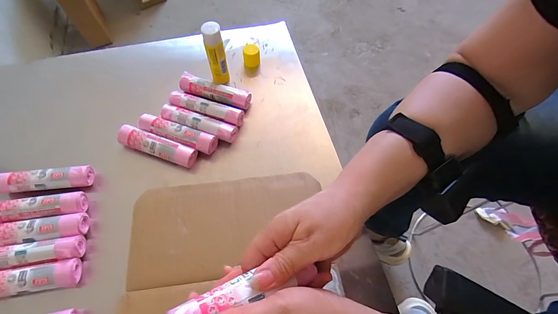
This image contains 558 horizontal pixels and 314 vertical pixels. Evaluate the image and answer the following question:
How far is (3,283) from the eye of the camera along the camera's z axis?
32.7 centimetres

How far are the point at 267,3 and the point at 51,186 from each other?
139.9 centimetres

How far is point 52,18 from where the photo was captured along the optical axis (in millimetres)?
1113

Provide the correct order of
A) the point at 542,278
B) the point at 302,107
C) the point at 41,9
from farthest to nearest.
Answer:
1. the point at 41,9
2. the point at 542,278
3. the point at 302,107

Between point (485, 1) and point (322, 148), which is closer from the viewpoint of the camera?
point (322, 148)

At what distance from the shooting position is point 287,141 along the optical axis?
452 mm

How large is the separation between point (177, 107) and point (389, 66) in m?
1.04

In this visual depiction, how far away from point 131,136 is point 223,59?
18.8cm

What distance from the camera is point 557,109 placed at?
1.165 feet

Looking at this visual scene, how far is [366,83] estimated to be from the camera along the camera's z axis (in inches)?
45.83

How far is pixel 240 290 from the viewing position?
8.48 inches

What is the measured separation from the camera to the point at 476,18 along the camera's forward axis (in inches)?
58.51

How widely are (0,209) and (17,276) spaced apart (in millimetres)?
99

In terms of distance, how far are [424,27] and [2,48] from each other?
1.81 metres

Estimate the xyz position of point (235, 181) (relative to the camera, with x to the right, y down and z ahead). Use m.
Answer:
(-0.064, 0.036, 0.417)

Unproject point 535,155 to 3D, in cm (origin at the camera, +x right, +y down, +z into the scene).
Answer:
(31.0, -0.2, 35.4)

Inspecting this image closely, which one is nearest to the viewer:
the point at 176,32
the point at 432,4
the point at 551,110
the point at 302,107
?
the point at 551,110

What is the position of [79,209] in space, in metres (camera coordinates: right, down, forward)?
(-0.269, 0.071, 0.384)

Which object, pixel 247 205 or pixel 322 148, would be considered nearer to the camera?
pixel 247 205

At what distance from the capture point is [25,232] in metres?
0.36

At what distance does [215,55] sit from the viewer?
1.508ft

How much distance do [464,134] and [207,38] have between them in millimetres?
356

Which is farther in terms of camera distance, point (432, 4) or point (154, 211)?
point (432, 4)
